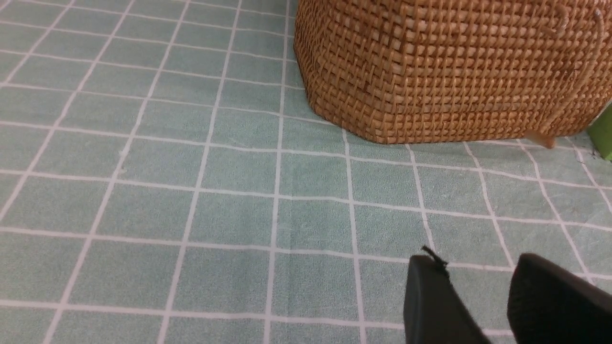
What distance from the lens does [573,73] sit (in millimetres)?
304

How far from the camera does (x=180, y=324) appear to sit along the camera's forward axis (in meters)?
0.201

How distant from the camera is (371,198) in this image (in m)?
0.275

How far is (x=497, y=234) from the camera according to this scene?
272 millimetres

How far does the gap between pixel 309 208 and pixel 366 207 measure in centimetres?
3.7

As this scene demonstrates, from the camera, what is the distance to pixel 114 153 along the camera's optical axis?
10.55 inches

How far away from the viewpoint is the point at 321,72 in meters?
0.306

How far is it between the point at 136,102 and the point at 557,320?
0.937 ft

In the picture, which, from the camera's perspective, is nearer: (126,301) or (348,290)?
(126,301)

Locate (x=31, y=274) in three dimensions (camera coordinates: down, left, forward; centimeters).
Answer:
(4.6, 13.1, 20.5)

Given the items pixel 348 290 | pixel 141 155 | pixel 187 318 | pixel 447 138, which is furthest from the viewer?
pixel 447 138

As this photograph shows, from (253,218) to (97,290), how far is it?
0.283ft

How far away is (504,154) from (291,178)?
170 mm

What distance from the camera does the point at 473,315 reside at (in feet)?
0.750

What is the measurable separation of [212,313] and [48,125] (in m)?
0.169

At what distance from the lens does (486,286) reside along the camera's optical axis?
9.55 inches

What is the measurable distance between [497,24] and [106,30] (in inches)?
11.90

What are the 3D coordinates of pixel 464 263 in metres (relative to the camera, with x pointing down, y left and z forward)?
(0.050, -0.091, 0.252)

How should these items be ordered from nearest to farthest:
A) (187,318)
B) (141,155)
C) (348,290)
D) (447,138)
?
(187,318) < (348,290) < (141,155) < (447,138)

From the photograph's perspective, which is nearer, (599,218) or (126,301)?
(126,301)

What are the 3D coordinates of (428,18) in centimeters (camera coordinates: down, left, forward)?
(-9.2, -7.0, 25.2)

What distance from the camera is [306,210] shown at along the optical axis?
0.260 metres
